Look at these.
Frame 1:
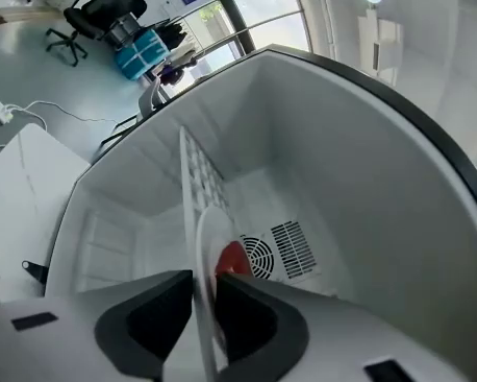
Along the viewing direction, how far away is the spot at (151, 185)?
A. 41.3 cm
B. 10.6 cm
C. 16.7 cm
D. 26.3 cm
D.
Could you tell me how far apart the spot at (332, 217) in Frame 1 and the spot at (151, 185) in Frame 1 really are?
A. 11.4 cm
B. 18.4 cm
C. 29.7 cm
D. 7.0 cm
C.
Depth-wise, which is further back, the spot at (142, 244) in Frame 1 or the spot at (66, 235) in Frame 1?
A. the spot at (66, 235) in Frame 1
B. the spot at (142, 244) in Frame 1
B.
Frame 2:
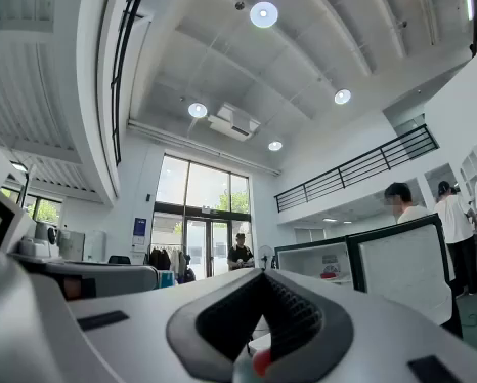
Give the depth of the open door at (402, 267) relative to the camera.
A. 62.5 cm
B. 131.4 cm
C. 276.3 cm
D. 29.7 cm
D.
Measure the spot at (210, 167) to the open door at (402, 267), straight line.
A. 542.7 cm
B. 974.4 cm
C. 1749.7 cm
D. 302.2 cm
A.
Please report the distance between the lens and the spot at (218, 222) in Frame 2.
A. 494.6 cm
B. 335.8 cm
A.
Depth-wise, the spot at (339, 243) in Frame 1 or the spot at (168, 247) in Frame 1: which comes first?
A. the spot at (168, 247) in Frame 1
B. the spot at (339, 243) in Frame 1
B.
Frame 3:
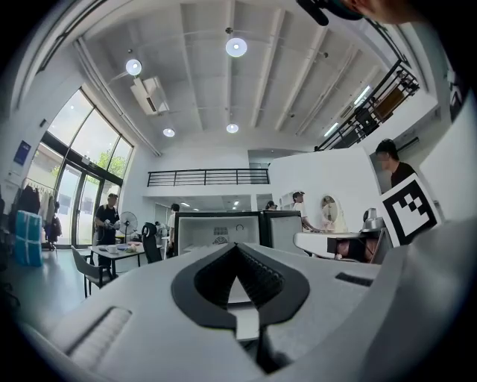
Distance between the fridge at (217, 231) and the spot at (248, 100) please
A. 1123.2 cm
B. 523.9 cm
B.
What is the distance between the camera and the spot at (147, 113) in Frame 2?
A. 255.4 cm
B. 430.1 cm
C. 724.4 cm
B.
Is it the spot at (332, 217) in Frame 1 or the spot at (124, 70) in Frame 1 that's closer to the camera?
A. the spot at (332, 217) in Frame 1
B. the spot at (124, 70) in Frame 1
A.
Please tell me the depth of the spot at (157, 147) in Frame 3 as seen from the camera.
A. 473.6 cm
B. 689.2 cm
A.
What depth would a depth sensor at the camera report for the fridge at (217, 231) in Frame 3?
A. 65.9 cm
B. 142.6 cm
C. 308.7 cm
A.
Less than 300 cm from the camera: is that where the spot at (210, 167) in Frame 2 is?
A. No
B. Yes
A.
